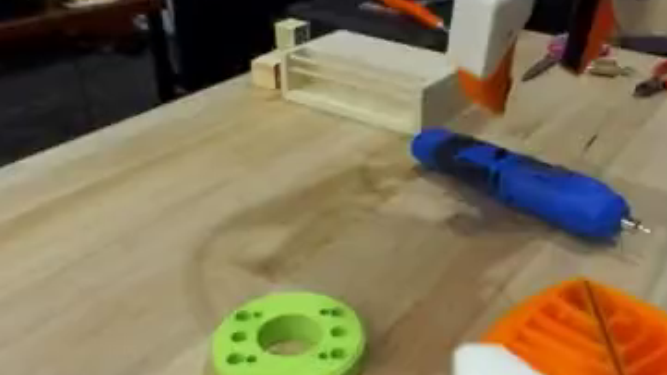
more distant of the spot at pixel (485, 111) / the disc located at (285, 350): the spot at pixel (485, 111)
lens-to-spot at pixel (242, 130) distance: 71 cm
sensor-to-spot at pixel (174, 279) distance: 48 cm
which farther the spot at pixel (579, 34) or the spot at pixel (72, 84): the spot at pixel (72, 84)
